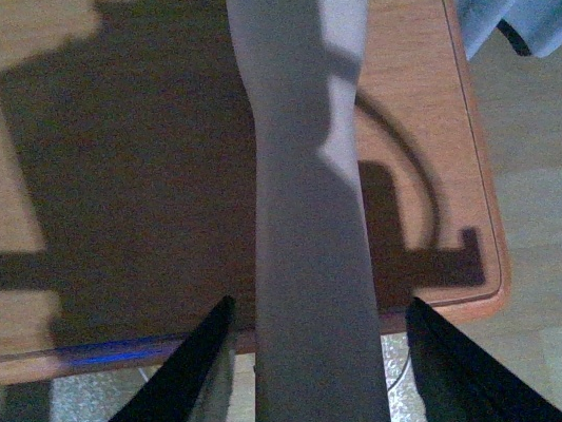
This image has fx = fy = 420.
Please determine how far apart the spot at (172,5) and the spot at (555,322) are. Give it in meters. Answer: around 0.734m
Between the spot at (287,213) and the spot at (274,259), what's the distance, in meters? Answer: around 0.011m
For my depth test, please say which of the spot at (215,382) and the spot at (129,302) is the farther object. Answer: the spot at (129,302)
Depth check: is the spot at (172,5) in front of the spot at (274,259) from the camera's point of view? Answer: no
The spot at (59,361) is how far from the spot at (215,382), in meters? Answer: around 0.078m
Of the spot at (555,322) and the spot at (59,361), which lies nearer to the camera? Answer: the spot at (59,361)
Along the viewing direction, how far away is the spot at (287,213), in meters? Answer: around 0.094m
